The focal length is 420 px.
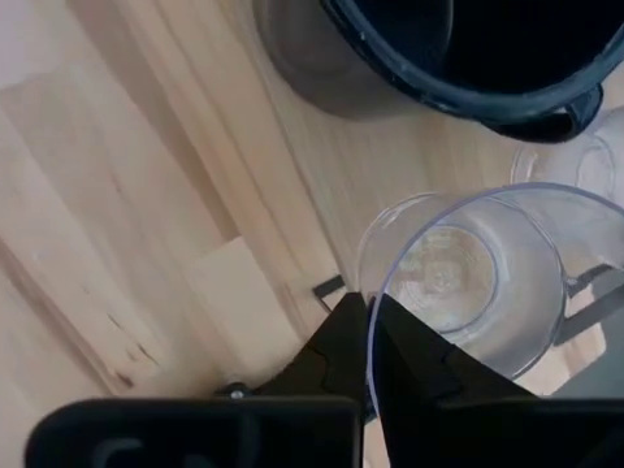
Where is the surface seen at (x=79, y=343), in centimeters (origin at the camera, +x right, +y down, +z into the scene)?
(-16.4, 7.8, 30.5)

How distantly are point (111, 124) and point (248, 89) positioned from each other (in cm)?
9.7

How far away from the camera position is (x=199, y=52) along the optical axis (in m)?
0.298

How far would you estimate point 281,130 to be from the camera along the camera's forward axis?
323 mm

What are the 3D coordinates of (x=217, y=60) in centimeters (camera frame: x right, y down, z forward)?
(-6.6, -12.3, 30.2)

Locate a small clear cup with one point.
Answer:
[596, 156]

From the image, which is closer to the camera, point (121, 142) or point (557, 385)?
point (121, 142)

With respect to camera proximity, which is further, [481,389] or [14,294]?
[14,294]

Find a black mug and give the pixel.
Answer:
(440,53)

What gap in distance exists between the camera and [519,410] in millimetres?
41

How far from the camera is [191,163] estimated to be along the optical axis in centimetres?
30.8

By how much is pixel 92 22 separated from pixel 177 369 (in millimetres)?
248

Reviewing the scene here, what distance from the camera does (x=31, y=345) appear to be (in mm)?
296

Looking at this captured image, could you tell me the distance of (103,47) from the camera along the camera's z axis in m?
0.281

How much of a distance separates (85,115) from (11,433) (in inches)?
8.93

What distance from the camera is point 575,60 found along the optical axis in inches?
4.29

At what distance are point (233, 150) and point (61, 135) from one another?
0.363 ft

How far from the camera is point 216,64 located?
302 millimetres

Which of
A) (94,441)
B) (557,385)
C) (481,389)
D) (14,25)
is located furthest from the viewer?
(557,385)
